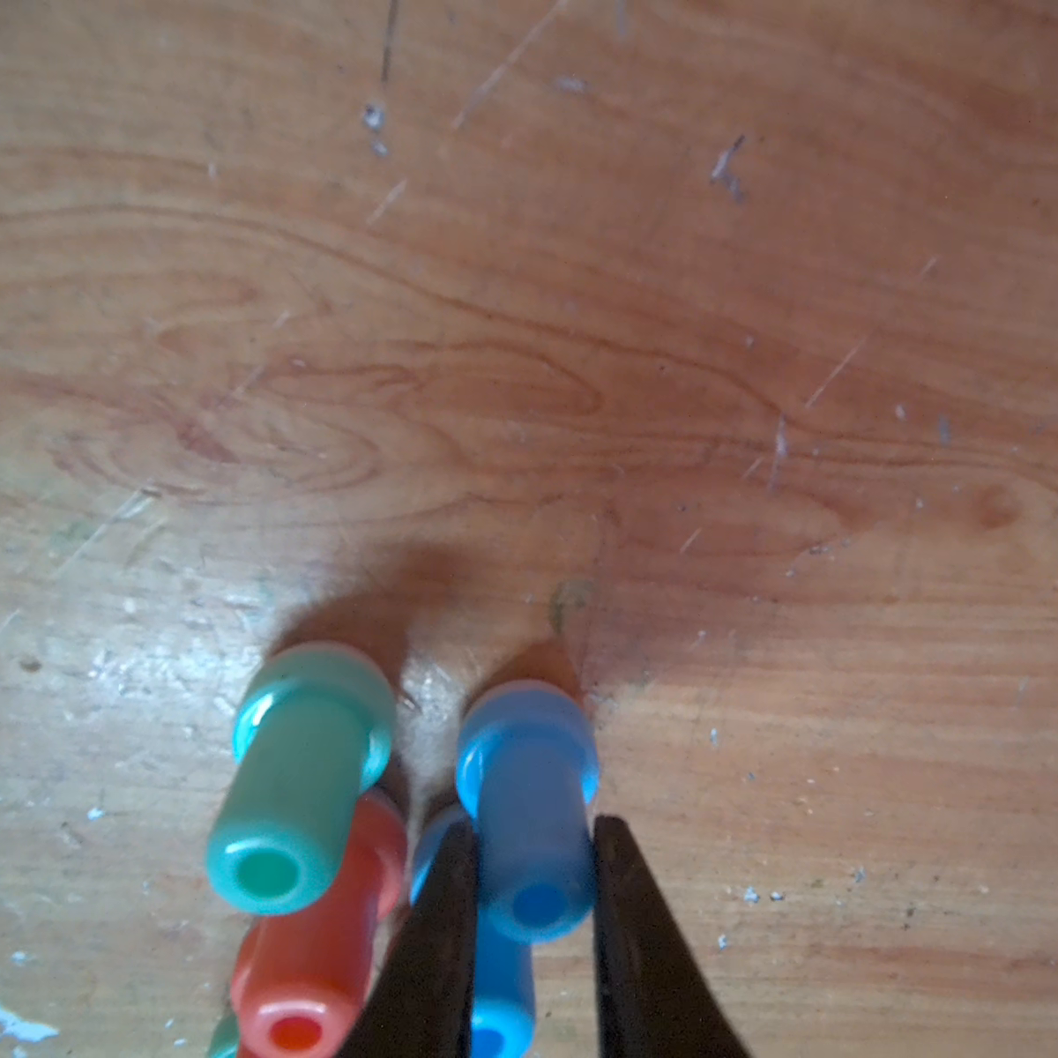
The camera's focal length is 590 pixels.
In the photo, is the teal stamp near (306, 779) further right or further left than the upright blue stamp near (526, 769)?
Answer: Left.
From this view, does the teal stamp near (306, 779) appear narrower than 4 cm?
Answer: Yes.
